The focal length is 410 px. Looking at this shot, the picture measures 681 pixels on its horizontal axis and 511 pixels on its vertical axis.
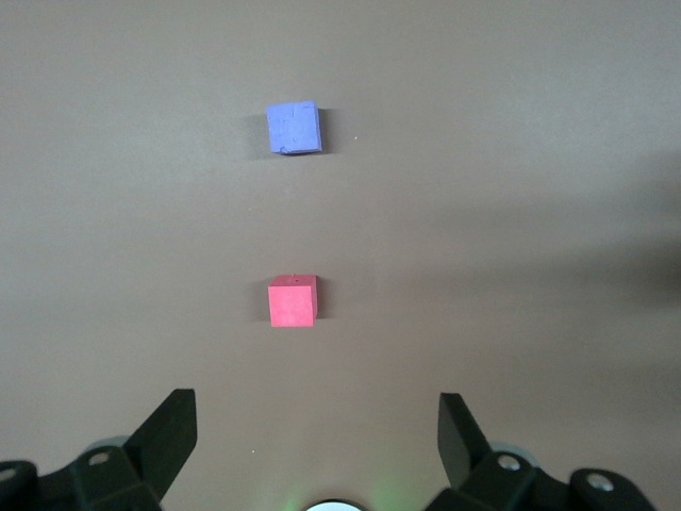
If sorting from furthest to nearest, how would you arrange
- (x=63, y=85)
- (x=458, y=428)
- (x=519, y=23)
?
(x=63, y=85) > (x=519, y=23) > (x=458, y=428)

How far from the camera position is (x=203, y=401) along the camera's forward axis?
0.679 metres

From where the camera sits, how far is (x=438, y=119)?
0.571 m

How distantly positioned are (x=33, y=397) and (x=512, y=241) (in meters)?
0.815

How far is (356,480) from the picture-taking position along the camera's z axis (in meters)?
0.700

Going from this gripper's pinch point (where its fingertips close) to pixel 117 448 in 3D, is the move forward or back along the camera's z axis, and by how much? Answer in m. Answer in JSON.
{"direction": "back", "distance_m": 0.044}

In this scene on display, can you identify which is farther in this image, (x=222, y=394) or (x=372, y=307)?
(x=222, y=394)

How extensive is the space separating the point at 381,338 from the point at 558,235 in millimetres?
302

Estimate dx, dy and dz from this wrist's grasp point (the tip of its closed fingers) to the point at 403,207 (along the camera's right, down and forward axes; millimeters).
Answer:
(97, -139, 435)

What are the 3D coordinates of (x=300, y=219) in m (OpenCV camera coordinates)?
(-0.064, -0.059, 0.608)

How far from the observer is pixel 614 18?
0.536 meters

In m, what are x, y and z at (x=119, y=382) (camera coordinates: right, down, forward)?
(-0.370, 0.202, 0.676)

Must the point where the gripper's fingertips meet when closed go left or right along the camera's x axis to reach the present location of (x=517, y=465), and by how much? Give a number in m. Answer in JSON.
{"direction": "right", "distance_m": 0.054}

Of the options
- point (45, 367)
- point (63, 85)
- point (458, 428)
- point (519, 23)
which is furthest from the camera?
point (45, 367)

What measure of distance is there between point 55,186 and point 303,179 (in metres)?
0.372

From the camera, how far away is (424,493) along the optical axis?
701mm

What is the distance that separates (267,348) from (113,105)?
1.381ft

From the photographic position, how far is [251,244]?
618 mm

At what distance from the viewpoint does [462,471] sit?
12.0 centimetres

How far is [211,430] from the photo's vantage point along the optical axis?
27.15 inches

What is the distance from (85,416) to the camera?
69.1cm

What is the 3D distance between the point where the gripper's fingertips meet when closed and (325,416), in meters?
0.548

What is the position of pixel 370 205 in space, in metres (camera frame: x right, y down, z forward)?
(0.039, -0.078, 0.600)

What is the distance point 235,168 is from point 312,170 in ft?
0.364

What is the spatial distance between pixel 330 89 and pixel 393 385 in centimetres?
45.6

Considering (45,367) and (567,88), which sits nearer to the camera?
(567,88)

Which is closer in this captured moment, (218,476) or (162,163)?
(162,163)
